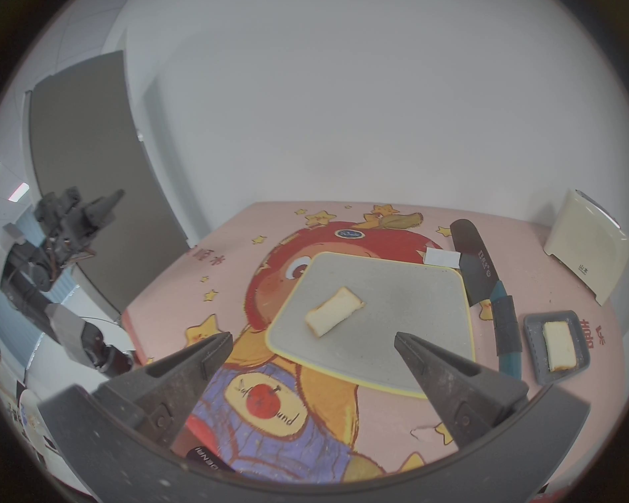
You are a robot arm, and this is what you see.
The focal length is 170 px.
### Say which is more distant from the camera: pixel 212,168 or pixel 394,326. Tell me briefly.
pixel 212,168

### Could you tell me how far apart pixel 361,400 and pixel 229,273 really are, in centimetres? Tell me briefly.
approx 32 cm

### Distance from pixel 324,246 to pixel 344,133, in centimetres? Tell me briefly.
31 cm

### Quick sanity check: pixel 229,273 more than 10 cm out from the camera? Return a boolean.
true

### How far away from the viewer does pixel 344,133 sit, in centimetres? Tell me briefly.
Somewhere near 40 cm.

